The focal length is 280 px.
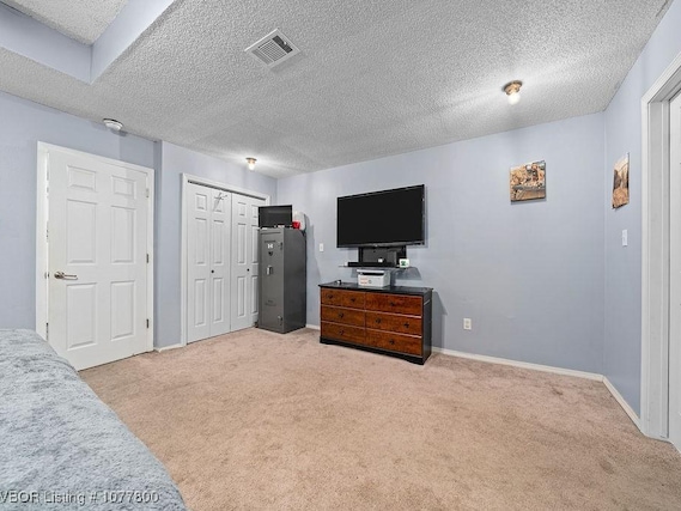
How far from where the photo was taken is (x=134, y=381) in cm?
254

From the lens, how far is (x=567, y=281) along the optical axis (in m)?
2.53

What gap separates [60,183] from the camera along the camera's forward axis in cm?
268

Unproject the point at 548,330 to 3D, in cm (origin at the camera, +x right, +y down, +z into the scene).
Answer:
(198, 71, 260)

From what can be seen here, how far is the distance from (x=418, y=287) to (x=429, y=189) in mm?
1163

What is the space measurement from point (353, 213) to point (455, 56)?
2.16 m

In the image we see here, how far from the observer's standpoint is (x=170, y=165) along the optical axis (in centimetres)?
341

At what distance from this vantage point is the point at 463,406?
203 centimetres

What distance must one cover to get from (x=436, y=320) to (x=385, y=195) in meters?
1.61

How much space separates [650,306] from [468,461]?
1.41 m

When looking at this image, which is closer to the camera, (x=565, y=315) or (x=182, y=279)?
(x=565, y=315)

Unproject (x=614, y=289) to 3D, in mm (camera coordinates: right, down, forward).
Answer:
(2170, 262, 2135)

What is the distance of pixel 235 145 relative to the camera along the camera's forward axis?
340cm

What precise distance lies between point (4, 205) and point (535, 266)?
463 cm

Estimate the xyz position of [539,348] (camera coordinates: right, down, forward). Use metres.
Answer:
(1.92, 0.90, 2.64)

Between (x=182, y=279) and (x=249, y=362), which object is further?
(x=182, y=279)

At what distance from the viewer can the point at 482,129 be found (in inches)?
111

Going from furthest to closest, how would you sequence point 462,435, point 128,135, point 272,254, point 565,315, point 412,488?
point 272,254
point 128,135
point 565,315
point 462,435
point 412,488

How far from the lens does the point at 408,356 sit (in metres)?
2.89

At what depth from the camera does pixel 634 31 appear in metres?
1.56

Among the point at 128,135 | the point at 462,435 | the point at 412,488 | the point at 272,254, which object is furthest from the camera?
the point at 272,254

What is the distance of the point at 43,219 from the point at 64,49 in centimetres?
139

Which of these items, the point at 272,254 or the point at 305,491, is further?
the point at 272,254
